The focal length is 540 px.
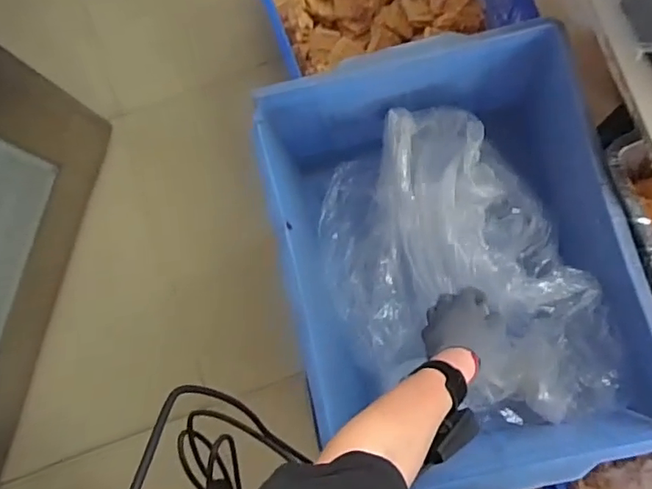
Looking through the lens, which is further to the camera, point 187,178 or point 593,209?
point 187,178

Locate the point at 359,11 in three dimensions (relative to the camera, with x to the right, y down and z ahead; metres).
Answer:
(0.073, -0.491, 1.142)

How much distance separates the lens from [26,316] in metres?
1.21

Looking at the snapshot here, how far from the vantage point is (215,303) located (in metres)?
1.60

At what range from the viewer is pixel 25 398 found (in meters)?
1.28

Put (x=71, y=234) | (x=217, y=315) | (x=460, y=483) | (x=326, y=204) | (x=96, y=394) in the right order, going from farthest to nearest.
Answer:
(x=217, y=315) → (x=96, y=394) → (x=71, y=234) → (x=326, y=204) → (x=460, y=483)

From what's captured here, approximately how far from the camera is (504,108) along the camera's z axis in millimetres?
752

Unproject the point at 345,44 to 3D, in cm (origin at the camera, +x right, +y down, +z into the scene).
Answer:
(4.4, -42.2, 114.4)

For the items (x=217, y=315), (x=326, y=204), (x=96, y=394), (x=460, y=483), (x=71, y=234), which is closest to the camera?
(x=460, y=483)

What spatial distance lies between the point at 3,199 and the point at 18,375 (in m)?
0.42

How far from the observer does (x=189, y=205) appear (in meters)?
1.51

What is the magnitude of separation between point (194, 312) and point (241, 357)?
20.7cm

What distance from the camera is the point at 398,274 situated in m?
0.76

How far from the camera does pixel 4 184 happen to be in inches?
41.80

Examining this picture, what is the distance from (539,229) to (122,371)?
45.50 inches

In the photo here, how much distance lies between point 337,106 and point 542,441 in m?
0.51

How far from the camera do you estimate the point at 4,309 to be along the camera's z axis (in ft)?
3.74

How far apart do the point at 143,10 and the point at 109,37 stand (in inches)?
5.19

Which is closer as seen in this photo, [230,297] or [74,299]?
[74,299]

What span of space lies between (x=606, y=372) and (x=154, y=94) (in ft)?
3.95

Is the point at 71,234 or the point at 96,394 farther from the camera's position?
the point at 96,394

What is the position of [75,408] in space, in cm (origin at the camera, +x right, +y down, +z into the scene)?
(-61.9, 41.0, 138.0)

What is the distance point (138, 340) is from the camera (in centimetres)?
146.1
